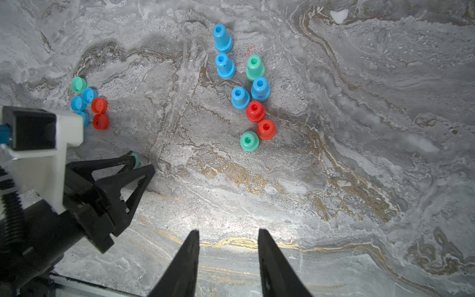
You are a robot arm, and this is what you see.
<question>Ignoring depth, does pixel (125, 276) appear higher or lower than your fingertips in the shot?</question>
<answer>Pixel (125, 276) is lower in the shot.</answer>
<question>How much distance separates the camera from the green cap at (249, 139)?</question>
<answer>21.1 cm or so.</answer>
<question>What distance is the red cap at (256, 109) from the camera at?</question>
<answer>Around 21.5 cm.</answer>
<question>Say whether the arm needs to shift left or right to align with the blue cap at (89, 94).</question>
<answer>My answer: left.</answer>
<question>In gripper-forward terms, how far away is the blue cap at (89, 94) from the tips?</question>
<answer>I'd say 23.8 cm.</answer>
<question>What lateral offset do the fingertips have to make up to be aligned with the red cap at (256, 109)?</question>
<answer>Close to 3.2 cm to the right.</answer>
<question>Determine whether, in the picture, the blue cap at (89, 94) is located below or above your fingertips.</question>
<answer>The blue cap at (89, 94) appears above the fingertips in the picture.</answer>
